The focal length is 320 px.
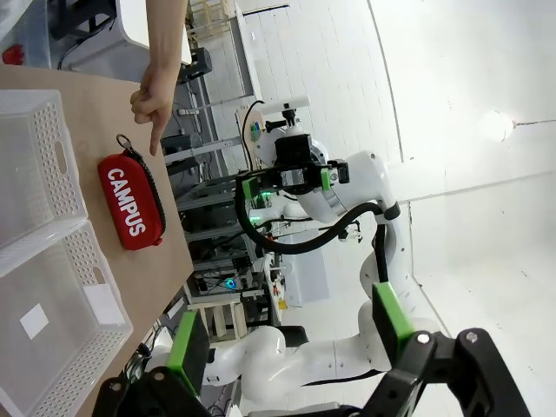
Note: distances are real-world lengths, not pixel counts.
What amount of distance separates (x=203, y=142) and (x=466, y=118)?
3596 millimetres

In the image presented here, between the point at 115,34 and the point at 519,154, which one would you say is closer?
the point at 115,34

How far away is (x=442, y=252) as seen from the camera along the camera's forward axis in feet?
14.32

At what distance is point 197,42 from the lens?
12.448ft

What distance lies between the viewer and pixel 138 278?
2.197ft

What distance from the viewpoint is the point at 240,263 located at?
273.5 centimetres

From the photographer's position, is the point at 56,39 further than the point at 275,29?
No

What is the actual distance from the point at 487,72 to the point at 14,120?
4963mm

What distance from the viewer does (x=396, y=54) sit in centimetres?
361.9

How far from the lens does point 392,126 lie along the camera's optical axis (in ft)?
12.93

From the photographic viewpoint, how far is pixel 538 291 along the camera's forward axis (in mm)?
3100

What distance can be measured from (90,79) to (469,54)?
15.208 feet

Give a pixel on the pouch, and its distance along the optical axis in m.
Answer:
(131, 202), 0.618 m

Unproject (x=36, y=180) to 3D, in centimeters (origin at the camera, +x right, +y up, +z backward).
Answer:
(-38.9, 5.3, -40.2)

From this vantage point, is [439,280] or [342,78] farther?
[439,280]

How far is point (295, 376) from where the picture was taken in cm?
69.5

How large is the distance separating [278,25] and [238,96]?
1120 mm

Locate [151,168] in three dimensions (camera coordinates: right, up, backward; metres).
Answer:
(-0.347, 0.121, -0.814)
